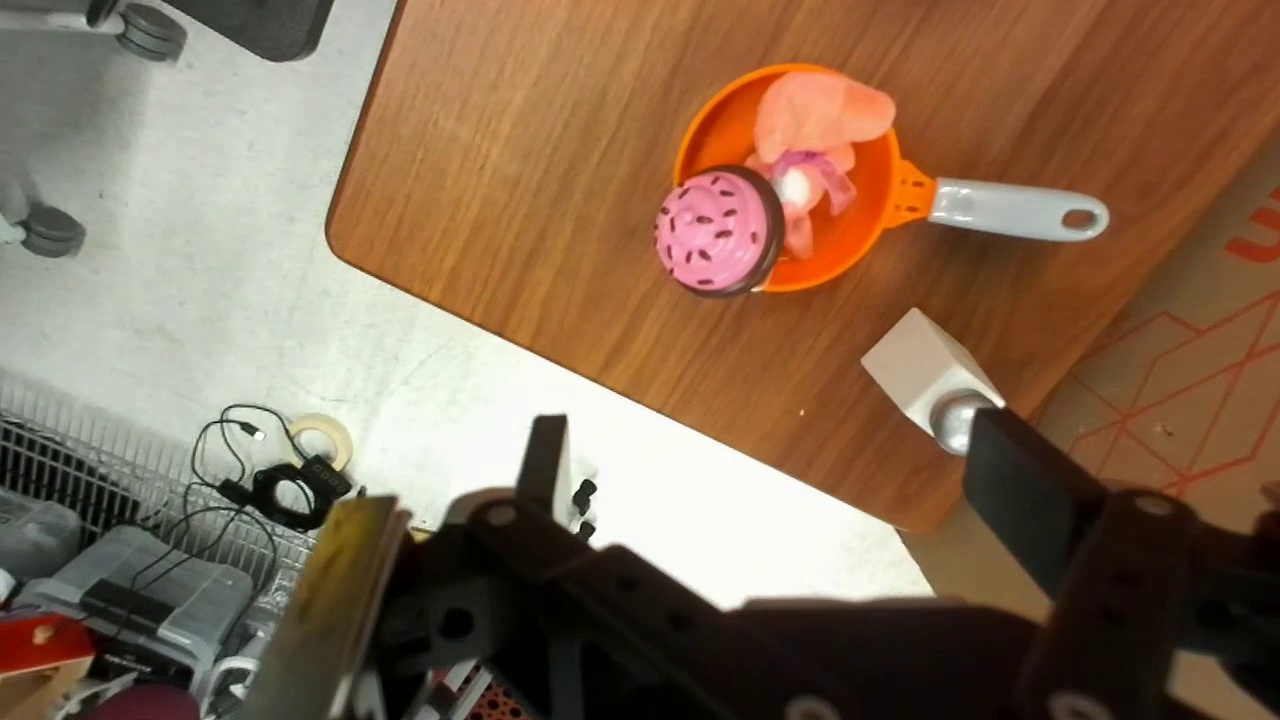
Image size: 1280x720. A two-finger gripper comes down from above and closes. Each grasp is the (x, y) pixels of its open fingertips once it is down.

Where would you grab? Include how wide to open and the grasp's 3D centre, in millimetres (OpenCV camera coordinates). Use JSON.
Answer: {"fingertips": [[799, 293], [894, 87]], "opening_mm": 90, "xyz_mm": [85, -68, 304]}

